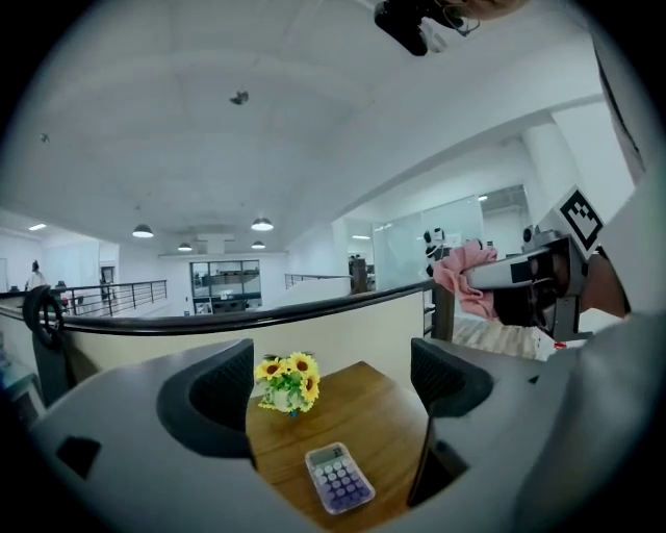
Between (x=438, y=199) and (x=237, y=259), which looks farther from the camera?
(x=237, y=259)

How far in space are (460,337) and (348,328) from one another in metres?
2.405

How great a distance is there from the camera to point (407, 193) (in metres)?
3.326

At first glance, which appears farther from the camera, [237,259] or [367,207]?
[237,259]

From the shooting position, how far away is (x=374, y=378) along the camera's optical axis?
0.513 metres

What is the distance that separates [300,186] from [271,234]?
2564mm

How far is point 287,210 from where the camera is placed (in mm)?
4991

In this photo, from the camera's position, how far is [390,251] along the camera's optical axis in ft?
13.712

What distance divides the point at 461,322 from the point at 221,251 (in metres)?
7.343

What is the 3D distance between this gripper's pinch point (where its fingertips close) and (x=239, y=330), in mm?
468

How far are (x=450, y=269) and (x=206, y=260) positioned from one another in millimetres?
7207

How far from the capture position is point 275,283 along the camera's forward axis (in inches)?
228.54

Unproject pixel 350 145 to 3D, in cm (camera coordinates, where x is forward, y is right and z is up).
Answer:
(223.6, 25.1, 198.4)

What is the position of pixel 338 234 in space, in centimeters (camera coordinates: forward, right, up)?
(354.3, 8.4, 67.8)

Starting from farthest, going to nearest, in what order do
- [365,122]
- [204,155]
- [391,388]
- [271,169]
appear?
[271,169], [204,155], [365,122], [391,388]

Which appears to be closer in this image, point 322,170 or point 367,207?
point 322,170

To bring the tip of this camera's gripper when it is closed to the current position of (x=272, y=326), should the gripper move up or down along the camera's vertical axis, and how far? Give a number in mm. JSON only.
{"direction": "down", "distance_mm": 151}

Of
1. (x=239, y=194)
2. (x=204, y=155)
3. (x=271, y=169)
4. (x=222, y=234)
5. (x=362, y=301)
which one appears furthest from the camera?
(x=222, y=234)

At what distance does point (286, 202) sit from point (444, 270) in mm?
5150

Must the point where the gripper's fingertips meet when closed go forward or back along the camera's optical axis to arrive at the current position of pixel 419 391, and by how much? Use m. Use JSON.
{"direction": "back", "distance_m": 0.029}

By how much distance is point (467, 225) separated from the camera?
242.6 centimetres

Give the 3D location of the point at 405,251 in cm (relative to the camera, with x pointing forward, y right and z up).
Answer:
(378.5, 178.6, 32.9)

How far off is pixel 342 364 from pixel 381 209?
422.5 centimetres

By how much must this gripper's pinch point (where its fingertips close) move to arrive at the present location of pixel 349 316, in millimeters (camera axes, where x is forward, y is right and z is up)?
(513, 50, -163)

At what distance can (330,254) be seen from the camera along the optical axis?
12.263 ft

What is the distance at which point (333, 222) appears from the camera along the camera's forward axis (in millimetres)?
3509

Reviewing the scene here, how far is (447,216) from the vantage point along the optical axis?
2.765 metres
